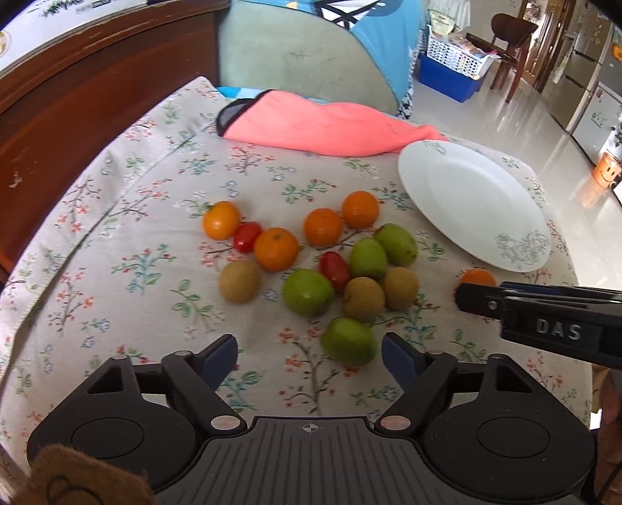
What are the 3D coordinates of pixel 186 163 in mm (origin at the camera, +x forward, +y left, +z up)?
(281, 136, 114)

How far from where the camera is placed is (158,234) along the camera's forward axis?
0.726 feet

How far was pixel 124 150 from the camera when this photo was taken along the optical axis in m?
0.25

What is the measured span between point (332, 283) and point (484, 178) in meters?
0.28

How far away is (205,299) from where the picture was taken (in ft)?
0.64

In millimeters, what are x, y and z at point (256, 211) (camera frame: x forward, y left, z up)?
(244, 47, 49)

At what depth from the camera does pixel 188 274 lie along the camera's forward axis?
0.667 feet

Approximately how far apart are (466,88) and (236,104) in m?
1.66

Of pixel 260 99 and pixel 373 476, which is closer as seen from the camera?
pixel 373 476

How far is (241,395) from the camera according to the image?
161 millimetres

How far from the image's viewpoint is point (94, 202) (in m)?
0.22

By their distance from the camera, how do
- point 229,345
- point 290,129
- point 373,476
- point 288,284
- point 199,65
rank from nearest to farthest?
point 373,476 < point 229,345 < point 288,284 < point 290,129 < point 199,65

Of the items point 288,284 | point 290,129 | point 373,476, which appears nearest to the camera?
point 373,476

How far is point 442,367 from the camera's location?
8.5 cm

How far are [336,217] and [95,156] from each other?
273 millimetres

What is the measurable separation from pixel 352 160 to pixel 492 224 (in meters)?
0.17

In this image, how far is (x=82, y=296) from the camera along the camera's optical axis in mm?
182

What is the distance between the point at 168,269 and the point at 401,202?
219 mm

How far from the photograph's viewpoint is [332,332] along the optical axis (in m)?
0.17

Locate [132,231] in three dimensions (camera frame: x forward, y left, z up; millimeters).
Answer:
(222, 160, 33)

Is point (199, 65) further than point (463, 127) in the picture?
No

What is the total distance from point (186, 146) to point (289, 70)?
0.23 m

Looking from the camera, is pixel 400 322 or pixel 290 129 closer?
pixel 400 322
